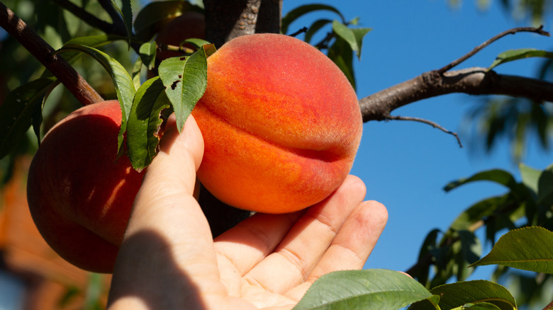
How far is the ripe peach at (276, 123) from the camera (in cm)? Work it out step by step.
Opposite edges: (276, 33), (276, 213)
True size ≈ 7.1 cm
Size in pixels = 213 − 33 = 180 px
Focal length ≈ 900 px
Distance = focal length × true size ÷ size in pixels = 900 × 7.1 ÷ 180 = 35.5 cm
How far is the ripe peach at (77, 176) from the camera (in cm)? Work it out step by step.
Opposite edges: (115, 100), (63, 259)
True size ≈ 6.8 cm
Size in pixels = √((115 − 63)² + (259 − 100)²) = 167 px
Distance = focal length × true size ÷ size in pixels = 900 × 6.8 ÷ 167 = 36.6 cm
